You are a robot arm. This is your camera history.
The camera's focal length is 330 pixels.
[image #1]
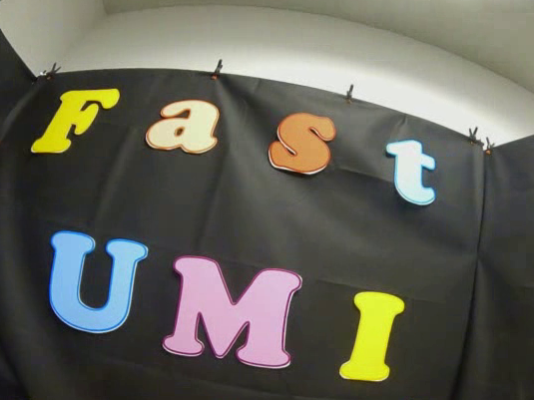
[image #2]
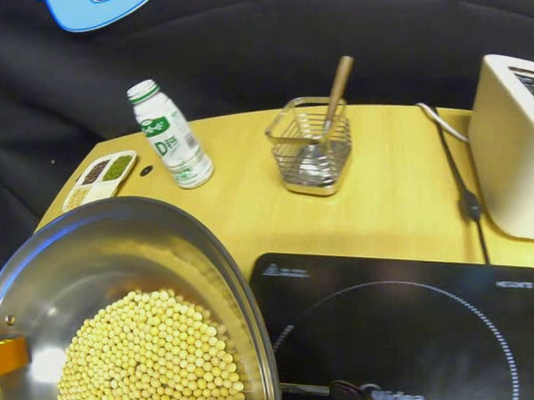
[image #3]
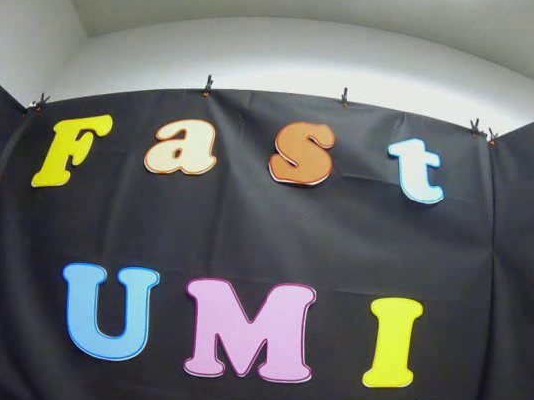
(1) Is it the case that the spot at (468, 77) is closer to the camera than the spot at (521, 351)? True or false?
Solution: False.
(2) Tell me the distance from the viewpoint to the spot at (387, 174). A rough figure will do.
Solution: 103 cm.
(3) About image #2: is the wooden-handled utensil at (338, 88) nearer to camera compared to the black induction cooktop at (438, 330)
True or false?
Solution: False.
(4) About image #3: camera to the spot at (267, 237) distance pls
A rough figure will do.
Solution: 95 cm.
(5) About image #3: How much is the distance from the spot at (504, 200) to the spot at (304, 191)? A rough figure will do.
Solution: 72 cm.
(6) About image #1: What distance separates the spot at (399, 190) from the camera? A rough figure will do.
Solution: 102 cm.
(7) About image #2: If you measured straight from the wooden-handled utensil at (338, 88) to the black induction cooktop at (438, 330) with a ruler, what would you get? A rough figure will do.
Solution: 33 cm.
